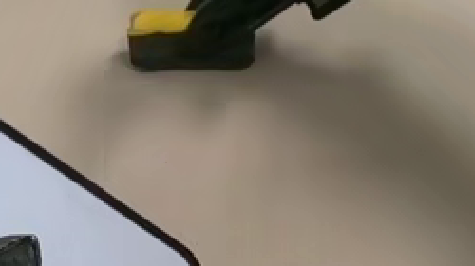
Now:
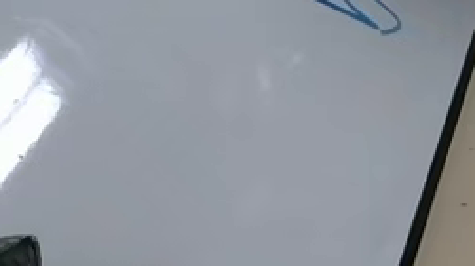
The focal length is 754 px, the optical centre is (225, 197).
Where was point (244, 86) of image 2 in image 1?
out of view
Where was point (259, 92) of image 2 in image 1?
out of view
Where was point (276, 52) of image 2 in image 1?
out of view
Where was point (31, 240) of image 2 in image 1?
on the gripper
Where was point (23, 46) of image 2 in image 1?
out of view
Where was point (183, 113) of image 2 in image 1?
out of view
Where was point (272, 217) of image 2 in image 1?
out of view
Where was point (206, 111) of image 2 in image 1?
out of view
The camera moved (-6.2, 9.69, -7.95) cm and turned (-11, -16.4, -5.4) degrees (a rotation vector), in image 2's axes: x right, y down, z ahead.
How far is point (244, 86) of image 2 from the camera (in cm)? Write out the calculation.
Same point in image 1: out of view, so can't triangulate
Estimated depth: about 22.0 cm
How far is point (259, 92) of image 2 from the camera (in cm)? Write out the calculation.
Same point in image 1: out of view, so can't triangulate
Estimated depth: about 22.2 cm
